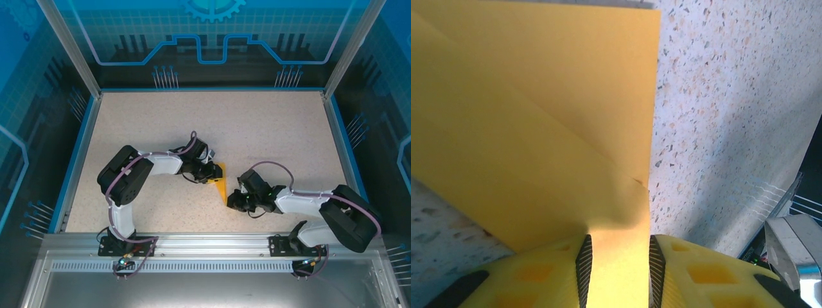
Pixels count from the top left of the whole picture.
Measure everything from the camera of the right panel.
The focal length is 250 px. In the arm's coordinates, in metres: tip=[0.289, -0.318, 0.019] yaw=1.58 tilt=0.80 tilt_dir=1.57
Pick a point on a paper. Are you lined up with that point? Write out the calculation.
Paper: pixel (540, 128)
Spot straight below the gripper: (605, 234)
Offset right in the picture ≈ -0.020 m
Offset up in the picture ≈ 0.049 m
Picture right, in the arm's axes = (cos(yaw), sin(yaw)) = (cos(1.58), sin(1.58)) = (-0.009, 1.000)
Picture up, in the arm's axes = (-sin(yaw), cos(yaw)) = (-1.000, -0.009)
Move = offset right × picture right + offset up × picture up = -0.020 × (-0.009, 1.000) + 0.049 × (-1.000, -0.009) = (-0.049, -0.020) m
New position = tip + move = (0.289, -0.318) + (-0.049, -0.020) = (0.240, -0.338) m
Length of the move = √((-0.049)² + (-0.020)²) = 0.053 m
Lined up (within 0.02 m)? 0.053 ≥ 0.02, so no
